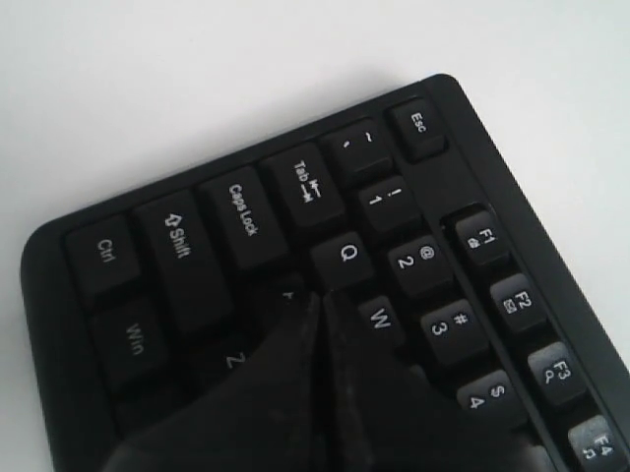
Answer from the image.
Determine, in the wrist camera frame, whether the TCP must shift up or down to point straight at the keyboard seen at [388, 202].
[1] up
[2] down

1

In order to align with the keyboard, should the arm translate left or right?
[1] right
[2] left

1

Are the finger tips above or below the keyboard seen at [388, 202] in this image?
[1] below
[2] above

1

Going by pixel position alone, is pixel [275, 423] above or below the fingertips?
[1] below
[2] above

1

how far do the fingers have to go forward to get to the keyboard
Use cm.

2.7 cm

